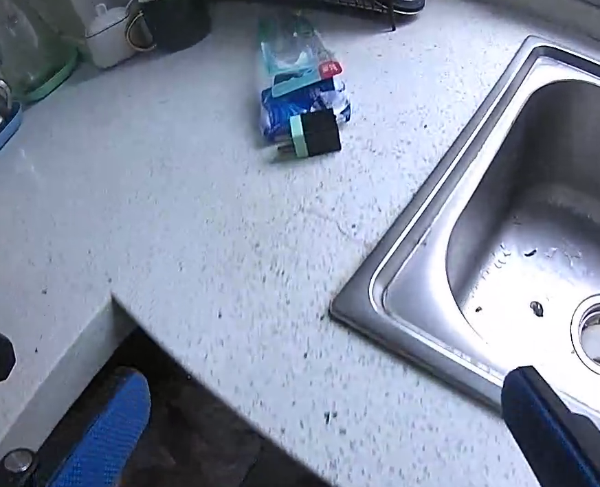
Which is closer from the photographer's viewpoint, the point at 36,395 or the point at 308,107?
the point at 36,395

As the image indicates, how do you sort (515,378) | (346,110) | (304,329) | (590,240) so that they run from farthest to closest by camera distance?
1. (590,240)
2. (346,110)
3. (304,329)
4. (515,378)

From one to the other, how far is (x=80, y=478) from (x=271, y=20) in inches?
22.03

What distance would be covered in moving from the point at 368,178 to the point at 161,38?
39.4 cm

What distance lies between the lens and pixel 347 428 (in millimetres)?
226

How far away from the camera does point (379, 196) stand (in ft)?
1.036

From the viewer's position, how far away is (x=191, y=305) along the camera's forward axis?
11.61 inches

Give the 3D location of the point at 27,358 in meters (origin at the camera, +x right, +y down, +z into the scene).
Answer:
(-0.239, 0.098, 0.298)

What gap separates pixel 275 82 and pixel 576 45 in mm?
373

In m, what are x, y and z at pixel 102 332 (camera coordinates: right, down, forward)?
(-0.168, 0.074, 0.322)

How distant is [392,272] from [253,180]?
0.145 meters

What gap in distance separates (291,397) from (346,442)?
0.044m

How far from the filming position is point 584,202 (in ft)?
1.553

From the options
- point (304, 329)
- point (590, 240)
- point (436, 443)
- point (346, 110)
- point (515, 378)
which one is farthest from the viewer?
point (590, 240)

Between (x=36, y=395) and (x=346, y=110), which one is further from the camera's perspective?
(x=346, y=110)

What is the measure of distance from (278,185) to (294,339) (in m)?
0.136

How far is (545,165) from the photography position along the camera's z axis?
0.470 metres

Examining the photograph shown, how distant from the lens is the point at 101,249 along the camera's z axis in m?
0.347

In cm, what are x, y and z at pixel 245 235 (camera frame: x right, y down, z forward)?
(-4.2, -0.6, 32.0)

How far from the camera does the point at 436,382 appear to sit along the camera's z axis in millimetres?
229

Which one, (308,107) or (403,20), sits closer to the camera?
(308,107)

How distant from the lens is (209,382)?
0.849ft

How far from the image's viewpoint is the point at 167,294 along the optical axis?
0.305m
